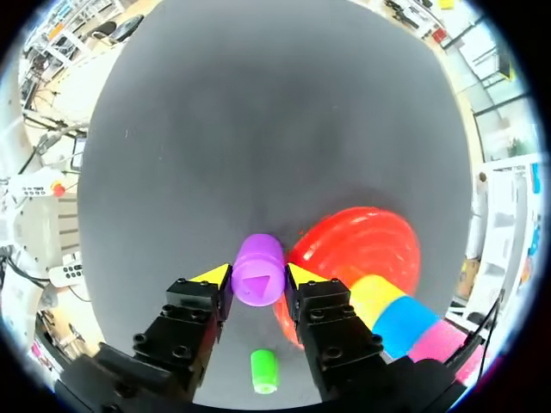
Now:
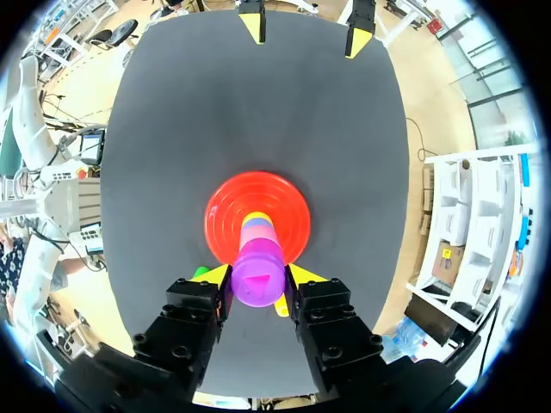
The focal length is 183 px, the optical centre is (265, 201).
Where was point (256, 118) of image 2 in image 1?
[356, 115]
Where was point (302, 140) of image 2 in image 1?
[411, 158]
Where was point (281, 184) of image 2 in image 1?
[404, 227]
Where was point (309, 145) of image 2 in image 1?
[418, 166]
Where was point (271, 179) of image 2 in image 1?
[394, 219]
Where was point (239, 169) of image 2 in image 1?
[340, 199]
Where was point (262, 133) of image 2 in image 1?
[368, 141]
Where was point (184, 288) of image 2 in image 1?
on the gripper
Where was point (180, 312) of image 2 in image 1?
on the gripper
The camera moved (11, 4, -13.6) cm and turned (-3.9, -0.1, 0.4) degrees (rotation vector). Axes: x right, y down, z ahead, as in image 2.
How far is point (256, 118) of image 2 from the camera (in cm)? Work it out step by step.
Same point in image 1: (356, 115)
Lens distortion: too large to triangulate
Depth by eye ~ 28.6 cm
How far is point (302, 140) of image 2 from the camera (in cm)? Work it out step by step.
Same point in image 1: (411, 158)
Lens distortion: too large to triangulate
Depth by eye ~ 29.1 cm
